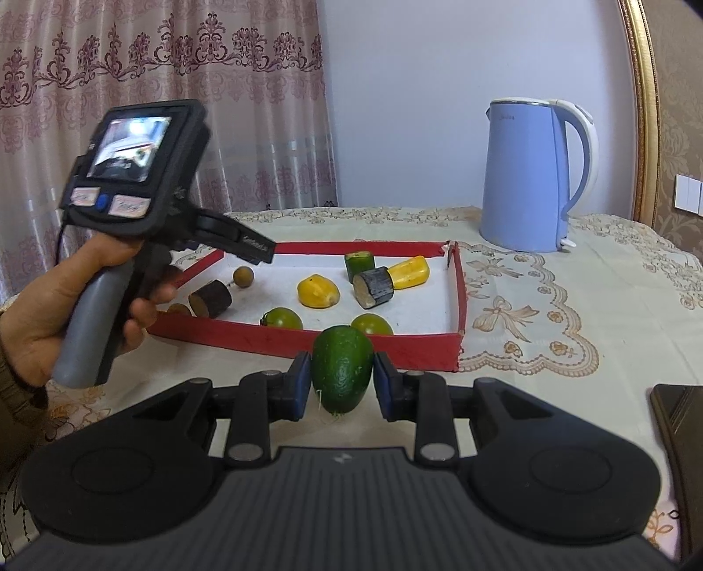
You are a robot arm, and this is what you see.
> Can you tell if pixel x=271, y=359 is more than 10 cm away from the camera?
Yes
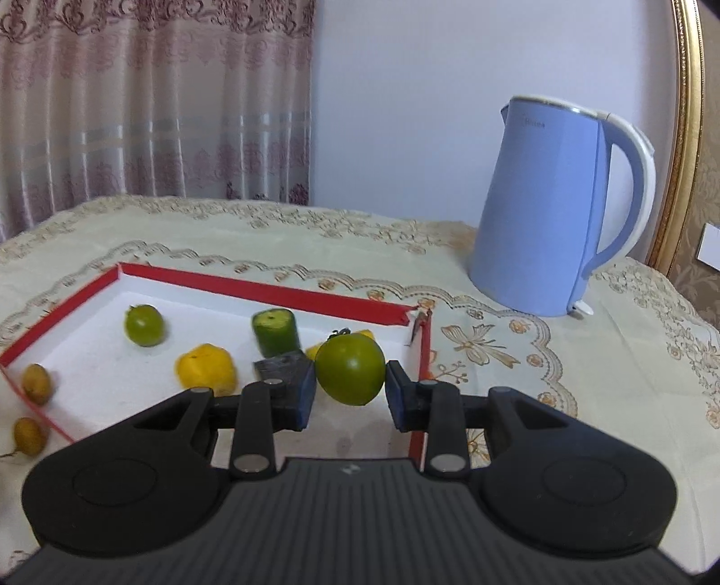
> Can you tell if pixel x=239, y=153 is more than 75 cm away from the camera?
Yes
